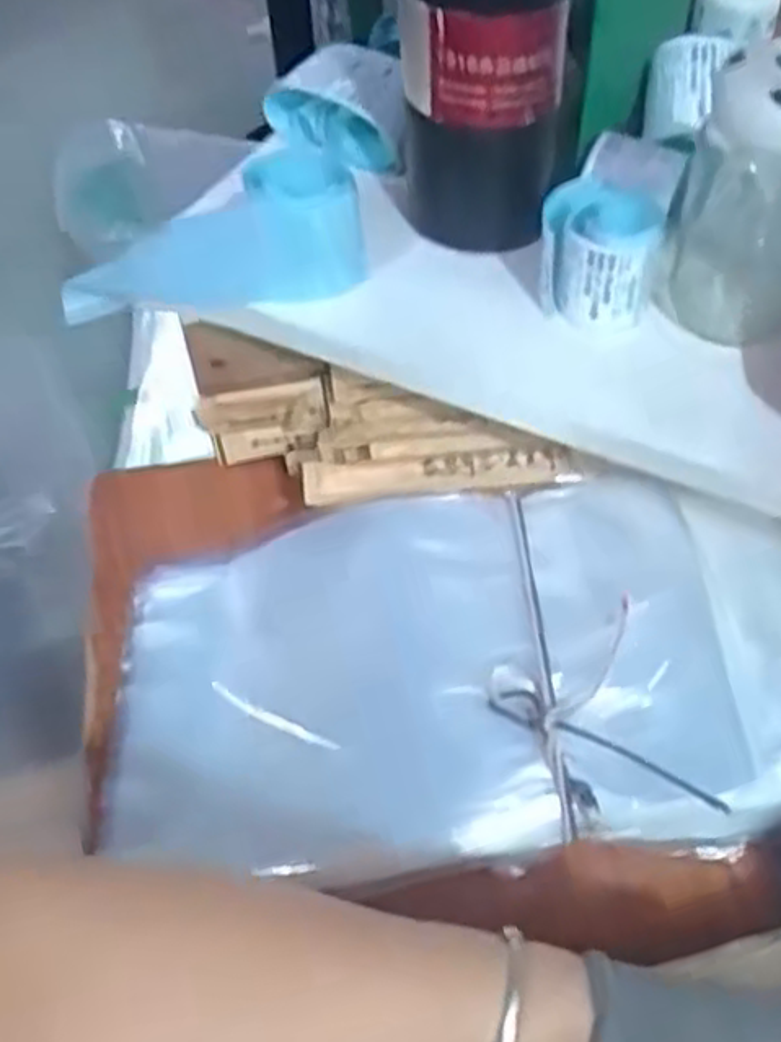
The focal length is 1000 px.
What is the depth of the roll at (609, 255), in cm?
52.9
